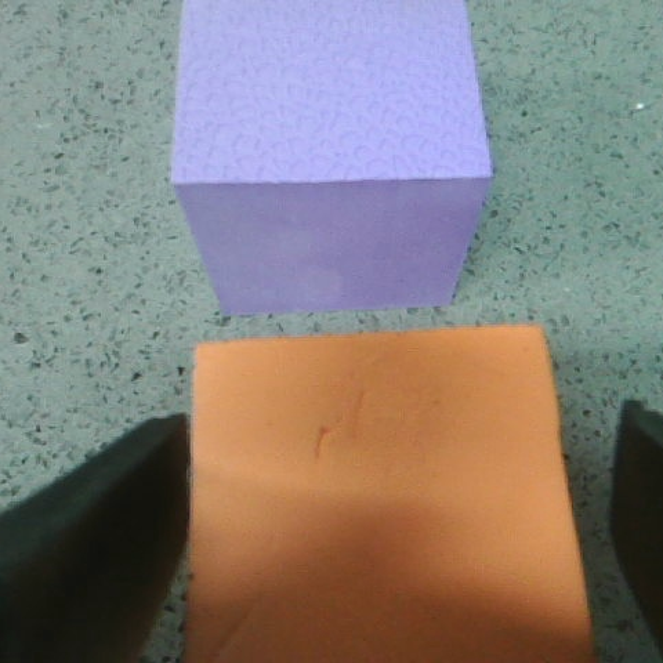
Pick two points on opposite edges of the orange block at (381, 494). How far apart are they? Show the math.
Actual size ≈ 5.6 cm
Opposite edges: (194, 494), (568, 494)
Size in the image = 568 − 194 = 374 px
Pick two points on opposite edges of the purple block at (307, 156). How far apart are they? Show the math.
Actual size ≈ 5.9 cm
Opposite edges: (173, 156), (488, 156)
Size in the image = 488 − 173 = 315 px
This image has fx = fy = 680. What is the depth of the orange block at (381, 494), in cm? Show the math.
Depth = focal length × actual size / size in the image = 680 × 5.6 / 374 = 10.2 cm
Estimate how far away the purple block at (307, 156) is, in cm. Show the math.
Depth = focal length × actual size / size in the image = 680 × 5.9 / 315 = 12.7 cm
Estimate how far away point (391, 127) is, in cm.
13.2
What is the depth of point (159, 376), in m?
0.169
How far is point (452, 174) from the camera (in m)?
0.128
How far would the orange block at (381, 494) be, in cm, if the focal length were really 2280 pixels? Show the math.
Depth = focal length × actual size / size in the image = 2280 × 5.6 / 374 = 34.1 cm
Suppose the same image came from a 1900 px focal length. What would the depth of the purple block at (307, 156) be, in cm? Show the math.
Depth = focal length × actual size / size in the image = 1900 × 5.9 / 315 = 35.6 cm
